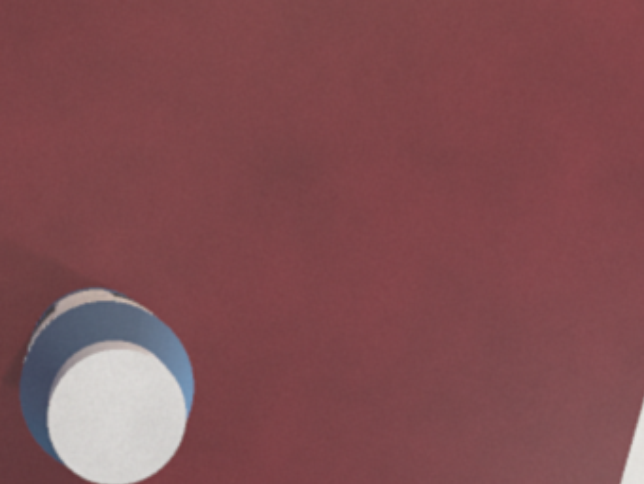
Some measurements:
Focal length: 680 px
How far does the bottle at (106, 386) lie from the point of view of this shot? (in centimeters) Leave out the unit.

13.7

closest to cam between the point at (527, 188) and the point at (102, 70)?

point at (102, 70)

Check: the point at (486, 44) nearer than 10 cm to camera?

no

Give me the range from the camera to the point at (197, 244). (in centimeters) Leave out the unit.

23.8

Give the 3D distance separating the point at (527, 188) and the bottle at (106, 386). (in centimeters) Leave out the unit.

20.0

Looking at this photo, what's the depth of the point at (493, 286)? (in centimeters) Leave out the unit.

28.3

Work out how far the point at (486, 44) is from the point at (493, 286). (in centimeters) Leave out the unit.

9.0

